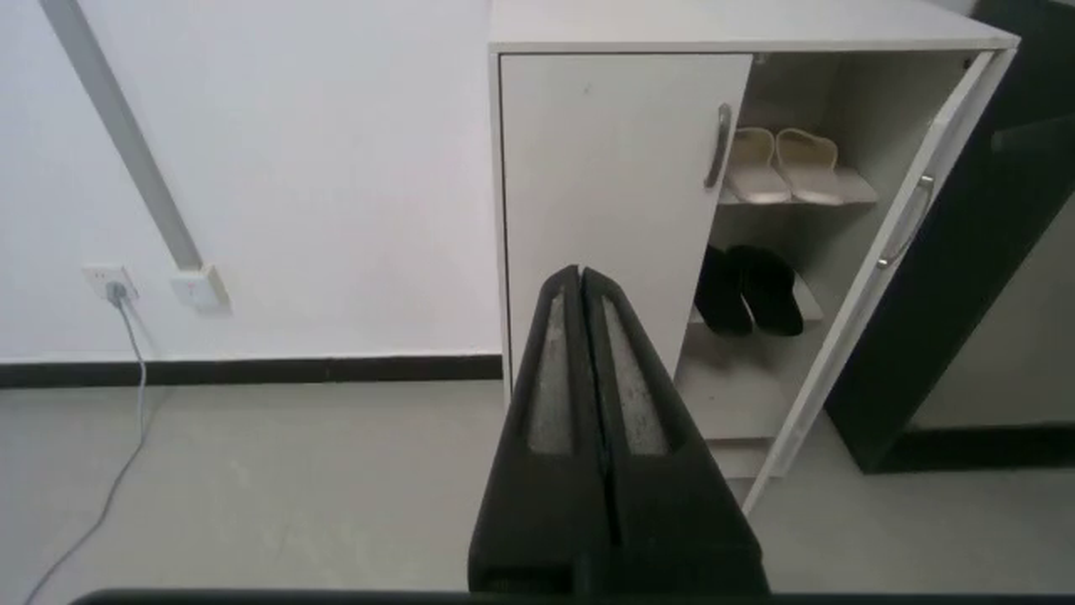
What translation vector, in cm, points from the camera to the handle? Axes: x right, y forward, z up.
(37.2, 58.6, 5.0)
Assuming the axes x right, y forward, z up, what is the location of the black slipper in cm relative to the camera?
(31.0, 74.3, 4.3)
